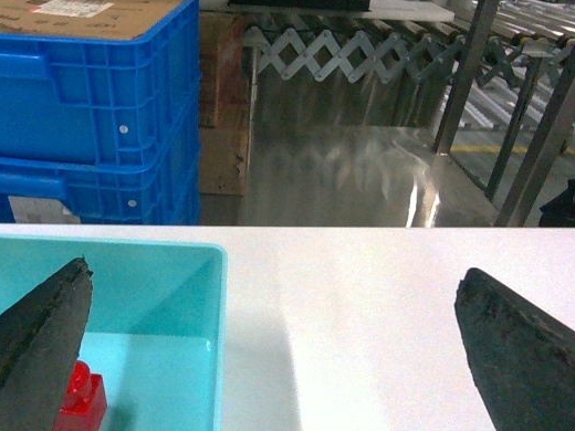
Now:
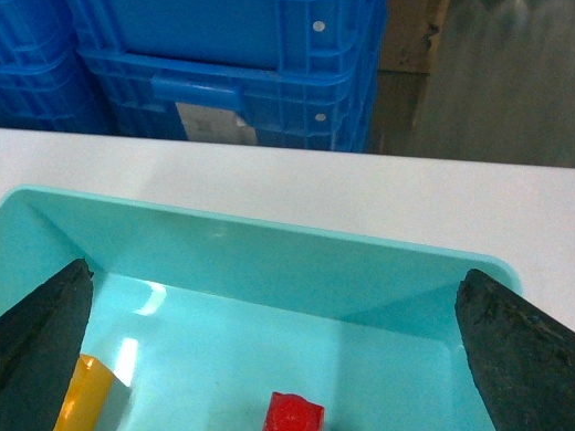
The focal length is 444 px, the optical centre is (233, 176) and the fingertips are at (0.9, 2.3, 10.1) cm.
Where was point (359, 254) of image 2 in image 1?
[129, 255]
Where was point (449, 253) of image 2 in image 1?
[187, 244]
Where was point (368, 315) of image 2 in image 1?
[148, 321]
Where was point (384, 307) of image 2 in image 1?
[157, 310]
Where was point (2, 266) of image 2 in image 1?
out of view
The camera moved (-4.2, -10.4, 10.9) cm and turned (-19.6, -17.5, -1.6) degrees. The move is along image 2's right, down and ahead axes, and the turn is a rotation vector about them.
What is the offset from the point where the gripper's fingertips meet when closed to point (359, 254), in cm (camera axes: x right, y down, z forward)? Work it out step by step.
In image 1: (129, 255)
Lens distortion: small
With the camera's turn undone = (129, 255) rotated by (19.6, 17.5, 1.6) degrees = (268, 99)
Parallax in y = 99 - 254 = -155 px
Pixels from centre = 99 - 176 = -77 px
Depth = (focal length × move down - pixels from centre × move ahead) / parallax = (444 × (-10.4) - (-77) × 10.9) / (-155) = (-4617.6 - (-839.3)) / (-155) = -3778.3 / (-155) = 24.4 cm
Right of the camera = (x - centre x) × depth / focal length = (359 - 233) × 24.4 / 444 = 6.9 cm
Down from the camera = (y - centre y) × depth / focal length = (254 - 176) × 24.4 / 444 = 4.3 cm
Offset = (right, down, depth) - fingertips = (6.9, 4.3, 24.4) - (0.9, 2.3, 10.1) = (6.0, 2.0, 14.3) cm
Between the fingers? no
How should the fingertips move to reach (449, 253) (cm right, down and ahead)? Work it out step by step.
In image 1: (187, 244)
Lens distortion: small
With the camera's turn undone = (187, 244) rotated by (19.6, 17.5, 1.6) degrees = (326, 90)
Parallax in y = 90 - 253 = -163 px
Pixels from centre = 90 - 176 = -86 px
Depth = (focal length × move down - pixels from centre × move ahead) / parallax = (444 × (-10.4) - (-86) × 10.9) / (-163) = (-4617.6 - (-937.4)) / (-163) = -3680.2 / (-163) = 22.6 cm
Right of the camera = (x - centre x) × depth / focal length = (449 - 233) × 22.6 / 444 = 11.0 cm
Down from the camera = (y - centre y) × depth / focal length = (253 - 176) × 22.6 / 444 = 3.9 cm
Offset = (right, down, depth) - fingertips = (11.0, 3.9, 22.6) - (0.9, 2.3, 10.1) = (10.1, 1.6, 12.5) cm
Between the fingers? no
